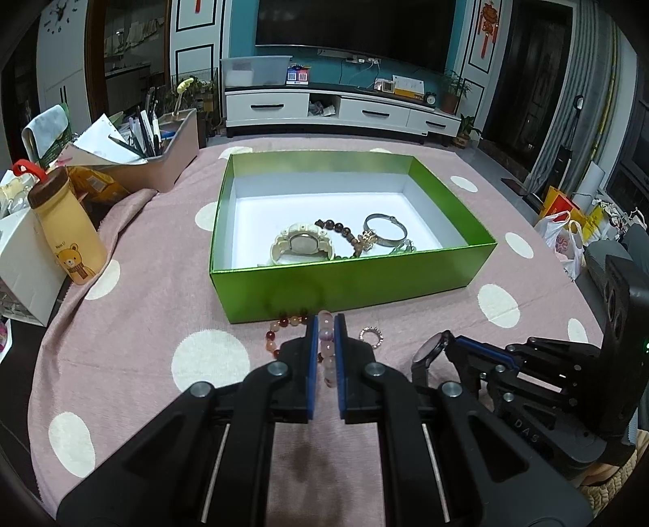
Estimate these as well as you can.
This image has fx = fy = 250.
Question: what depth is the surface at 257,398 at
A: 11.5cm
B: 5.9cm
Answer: B: 5.9cm

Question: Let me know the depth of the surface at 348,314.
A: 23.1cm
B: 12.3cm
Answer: A: 23.1cm

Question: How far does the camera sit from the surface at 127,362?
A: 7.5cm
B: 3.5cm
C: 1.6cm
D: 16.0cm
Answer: D: 16.0cm

